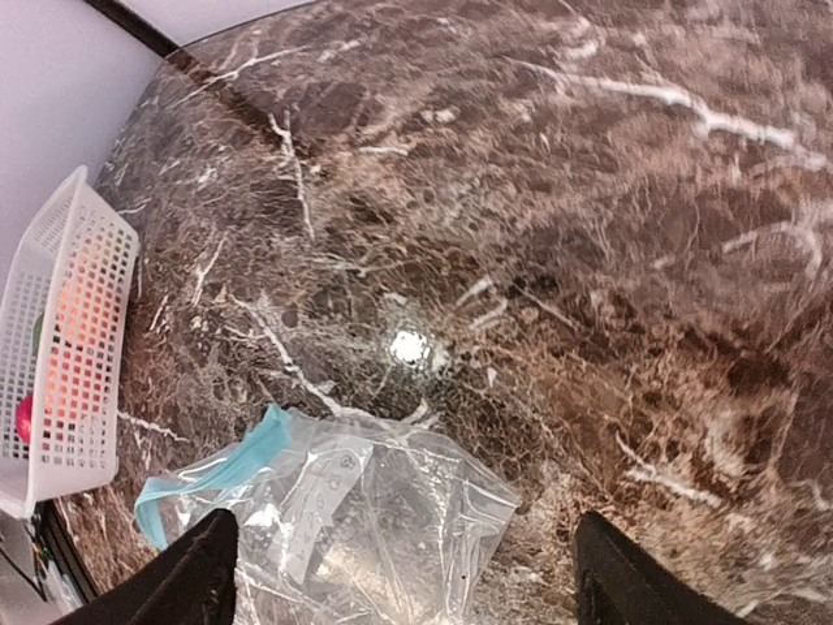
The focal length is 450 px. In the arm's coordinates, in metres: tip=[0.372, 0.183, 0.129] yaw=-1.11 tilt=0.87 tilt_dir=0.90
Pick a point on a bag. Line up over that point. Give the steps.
Bag: at (371, 521)
Going straight down, the gripper lands at: (524, 491)
Error right in the picture ≈ -0.085 m
Error up in the picture ≈ -0.019 m
Picture right, in the arm's axes = (cos(yaw), sin(yaw)) = (cos(-1.11), sin(-1.11)) = (0.445, -0.896)
Picture up, in the arm's axes = (-sin(yaw), cos(yaw)) = (0.896, 0.445)
Move = error right × picture right + error up × picture up = -0.085 × (0.445, -0.896) + (-0.019) × (0.896, 0.445) = (-0.055, 0.068) m
Goal = tip + move = (0.372, 0.183) + (-0.055, 0.068) = (0.317, 0.251) m
Length of the move = √((-0.055)² + 0.068²) = 0.087 m
Lined up before moving (within 0.02 m)? 0.087 ≥ 0.02, so no
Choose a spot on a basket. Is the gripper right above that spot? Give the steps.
Basket: at (73, 261)
Going straight down, the gripper lands at: (524, 491)
Error right in the picture ≈ -0.366 m
Error up in the picture ≈ 0.173 m
Picture right, in the arm's axes = (cos(yaw), sin(yaw)) = (cos(-1.11), sin(-1.11)) = (0.445, -0.896)
Picture up, in the arm's axes = (-sin(yaw), cos(yaw)) = (0.896, 0.445)
Move = error right × picture right + error up × picture up = -0.366 × (0.445, -0.896) + 0.173 × (0.896, 0.445) = (-0.008, 0.405) m
Goal = tip + move = (0.372, 0.183) + (-0.008, 0.405) = (0.364, 0.588) m
Length of the move = √((-0.008)² + 0.405²) = 0.405 m
Lined up (within 0.02 m)? 0.405 ≥ 0.02, so no
